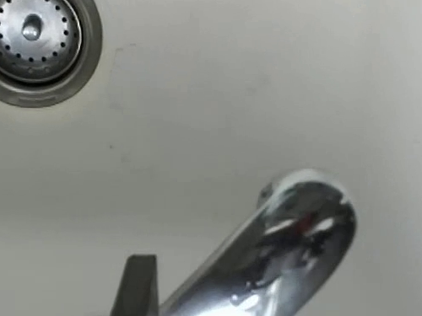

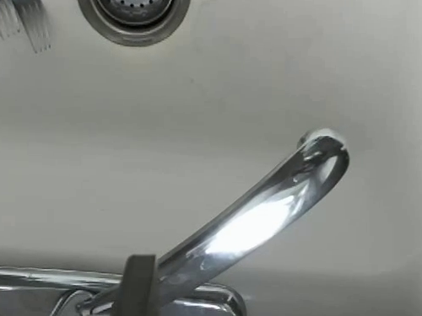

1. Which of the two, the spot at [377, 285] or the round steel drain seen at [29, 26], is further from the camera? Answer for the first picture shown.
the round steel drain seen at [29, 26]
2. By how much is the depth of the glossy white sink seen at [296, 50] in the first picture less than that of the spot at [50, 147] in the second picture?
17.0 centimetres
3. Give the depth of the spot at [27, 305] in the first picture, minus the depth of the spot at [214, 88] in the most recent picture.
-13.3 centimetres
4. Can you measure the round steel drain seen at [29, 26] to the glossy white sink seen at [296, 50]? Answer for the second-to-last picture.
~21.1 centimetres
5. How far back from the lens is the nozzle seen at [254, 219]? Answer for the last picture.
~29.9 centimetres
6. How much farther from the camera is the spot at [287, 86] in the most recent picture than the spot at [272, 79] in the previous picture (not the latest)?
14.3 centimetres
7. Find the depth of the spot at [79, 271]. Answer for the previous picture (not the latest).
~51.9 centimetres
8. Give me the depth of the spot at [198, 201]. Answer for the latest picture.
~64.7 centimetres
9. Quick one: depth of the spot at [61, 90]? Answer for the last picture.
~65.4 centimetres
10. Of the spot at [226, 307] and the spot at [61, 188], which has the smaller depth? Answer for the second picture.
the spot at [226, 307]
